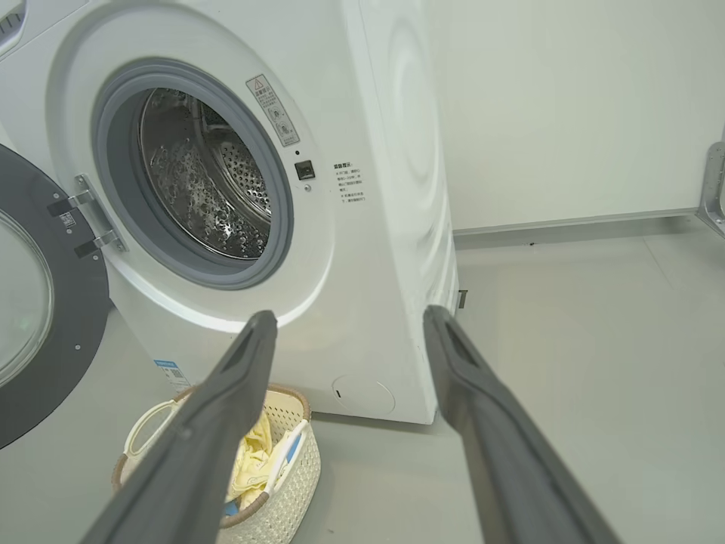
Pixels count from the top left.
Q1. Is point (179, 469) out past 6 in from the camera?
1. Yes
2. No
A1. 2

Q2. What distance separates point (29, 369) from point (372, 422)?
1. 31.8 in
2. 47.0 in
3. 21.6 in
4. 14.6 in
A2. 3

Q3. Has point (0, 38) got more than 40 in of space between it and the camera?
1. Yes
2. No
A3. 2

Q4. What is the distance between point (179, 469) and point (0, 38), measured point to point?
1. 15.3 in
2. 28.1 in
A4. 2

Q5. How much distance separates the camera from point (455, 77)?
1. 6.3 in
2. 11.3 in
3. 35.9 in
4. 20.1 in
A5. 3

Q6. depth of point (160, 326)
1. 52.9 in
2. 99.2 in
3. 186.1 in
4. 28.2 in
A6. 4

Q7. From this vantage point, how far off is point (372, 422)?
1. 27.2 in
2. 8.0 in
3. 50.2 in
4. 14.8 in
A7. 1

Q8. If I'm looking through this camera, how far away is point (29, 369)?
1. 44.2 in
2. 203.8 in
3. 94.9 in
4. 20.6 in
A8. 4

